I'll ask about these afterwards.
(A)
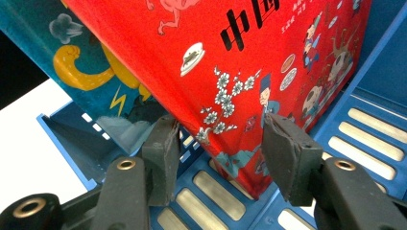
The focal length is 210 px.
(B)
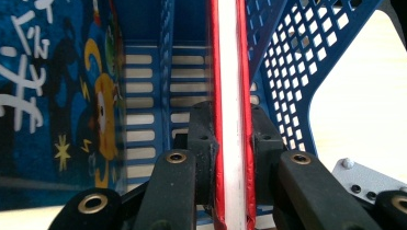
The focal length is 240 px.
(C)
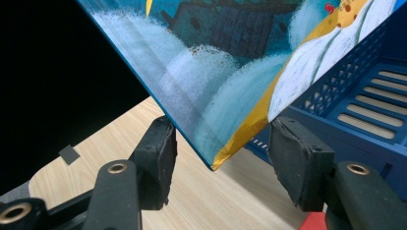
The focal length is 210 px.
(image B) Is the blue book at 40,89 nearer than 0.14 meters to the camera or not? Yes.
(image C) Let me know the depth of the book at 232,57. It's about 0.08 meters away.
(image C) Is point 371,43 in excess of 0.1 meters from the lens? Yes.
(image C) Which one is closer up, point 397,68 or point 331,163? Pretty sure it's point 331,163.
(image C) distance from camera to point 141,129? Maybe 0.36 meters.
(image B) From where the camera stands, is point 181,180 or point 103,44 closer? Point 181,180 is closer.
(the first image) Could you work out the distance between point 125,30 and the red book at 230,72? Around 0.04 meters.
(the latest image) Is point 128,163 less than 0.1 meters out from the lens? Yes.
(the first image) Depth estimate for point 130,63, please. Roughly 0.08 meters from the viewpoint.
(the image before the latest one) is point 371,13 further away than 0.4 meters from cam No.
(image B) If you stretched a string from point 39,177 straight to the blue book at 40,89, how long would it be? 0.04 meters
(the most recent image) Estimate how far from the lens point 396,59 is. About 0.32 meters.
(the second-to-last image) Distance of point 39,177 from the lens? That's 0.10 meters.
